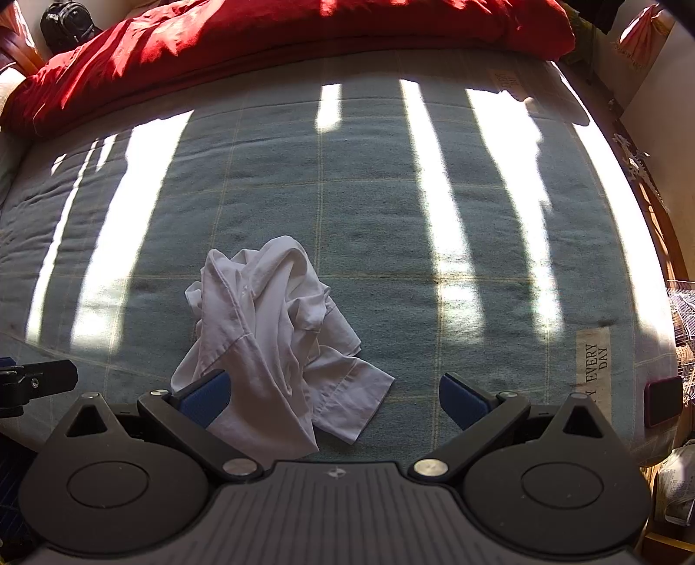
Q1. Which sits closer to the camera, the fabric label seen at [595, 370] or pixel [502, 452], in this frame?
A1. pixel [502, 452]

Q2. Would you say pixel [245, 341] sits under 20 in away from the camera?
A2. yes

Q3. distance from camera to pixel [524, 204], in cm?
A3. about 41.9 cm

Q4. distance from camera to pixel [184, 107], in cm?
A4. about 56.6 cm

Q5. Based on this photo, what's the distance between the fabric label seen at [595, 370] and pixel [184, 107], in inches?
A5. about 35.4 in

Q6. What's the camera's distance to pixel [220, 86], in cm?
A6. about 57.1 cm

